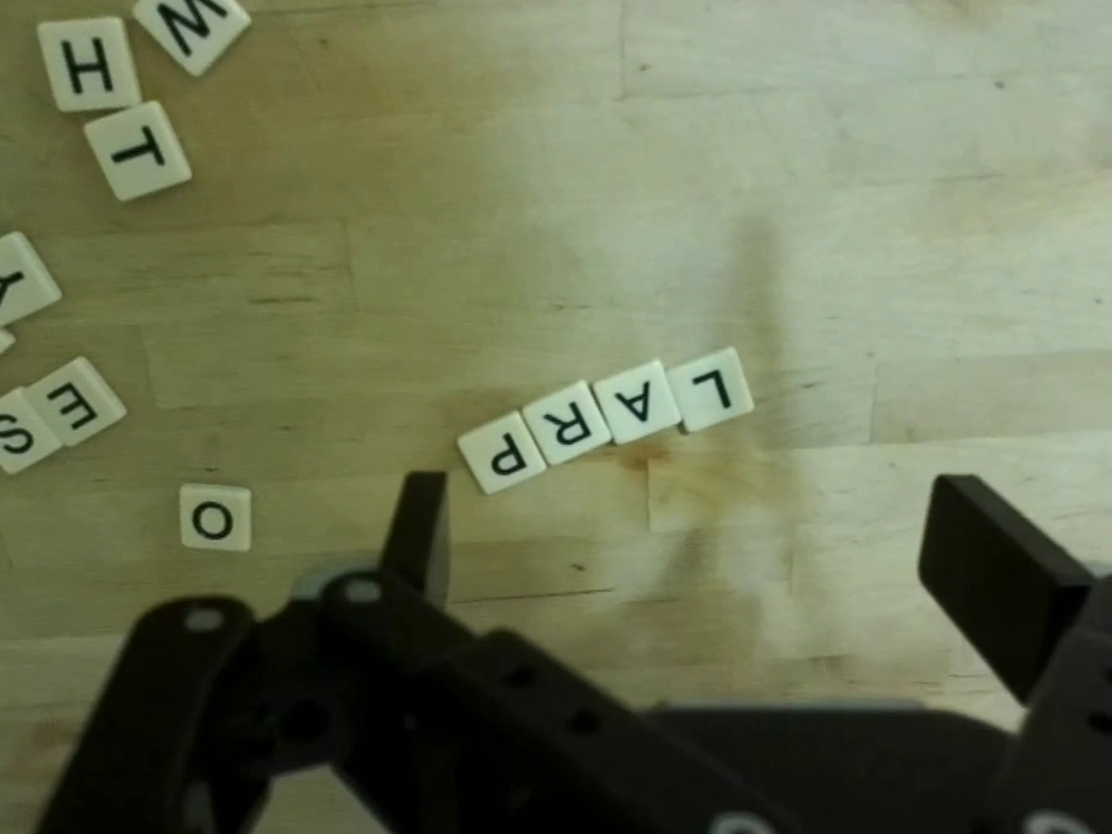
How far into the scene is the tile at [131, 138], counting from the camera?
8.1 inches.

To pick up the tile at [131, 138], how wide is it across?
0.8 inches.

